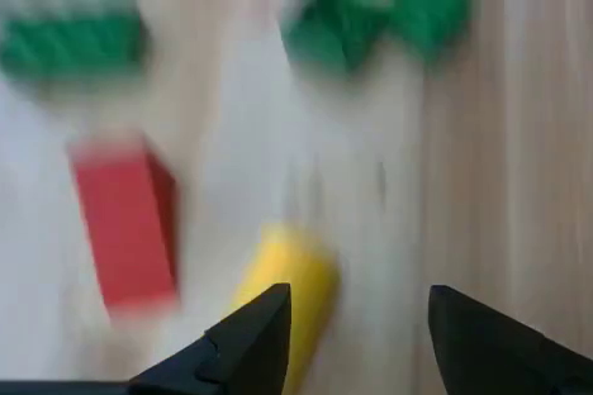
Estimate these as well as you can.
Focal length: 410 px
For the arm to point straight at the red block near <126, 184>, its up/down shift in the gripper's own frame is 1.9 centimetres up.
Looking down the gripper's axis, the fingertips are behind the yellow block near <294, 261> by 4.0 centimetres.
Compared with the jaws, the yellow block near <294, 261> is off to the left.
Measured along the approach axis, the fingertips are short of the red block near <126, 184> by 5.5 centimetres.
